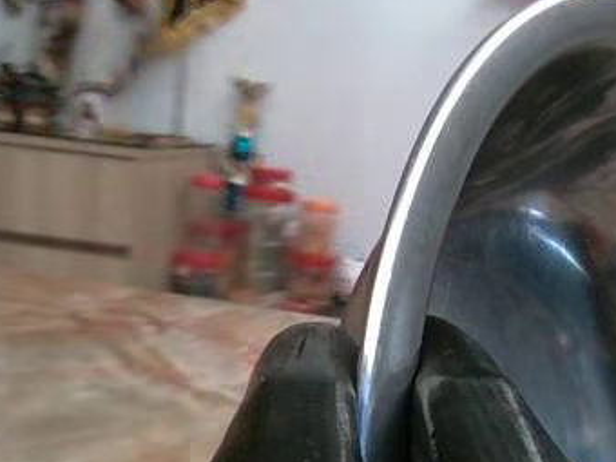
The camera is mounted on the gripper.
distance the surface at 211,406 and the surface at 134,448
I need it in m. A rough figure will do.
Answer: 0.09 m
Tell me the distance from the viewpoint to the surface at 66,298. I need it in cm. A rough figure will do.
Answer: 85 cm
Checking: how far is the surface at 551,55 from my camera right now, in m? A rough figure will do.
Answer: 0.11 m
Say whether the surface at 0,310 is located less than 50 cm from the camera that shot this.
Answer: No
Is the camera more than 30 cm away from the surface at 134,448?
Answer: Yes
